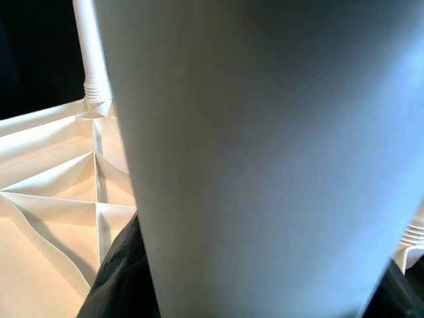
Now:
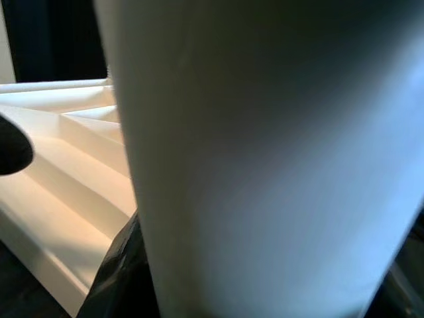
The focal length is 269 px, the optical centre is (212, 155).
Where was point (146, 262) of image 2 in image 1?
on the gripper
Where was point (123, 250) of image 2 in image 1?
on the gripper
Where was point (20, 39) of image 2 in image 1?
out of view
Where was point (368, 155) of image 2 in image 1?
out of view
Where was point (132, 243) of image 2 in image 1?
on the gripper
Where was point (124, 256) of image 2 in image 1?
on the gripper
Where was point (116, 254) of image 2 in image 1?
on the gripper
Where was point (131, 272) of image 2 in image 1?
on the gripper
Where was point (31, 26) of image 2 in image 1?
out of view
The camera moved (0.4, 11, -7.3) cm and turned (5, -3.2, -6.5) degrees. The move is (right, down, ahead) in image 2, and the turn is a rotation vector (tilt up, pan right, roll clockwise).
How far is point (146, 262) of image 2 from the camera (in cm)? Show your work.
Match in image 1: it moves with the camera, so can't triangulate
Estimated depth ≈ 6.1 cm
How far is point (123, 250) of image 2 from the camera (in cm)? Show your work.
Match in image 1: it moves with the camera, so can't triangulate
Estimated depth ≈ 6.2 cm
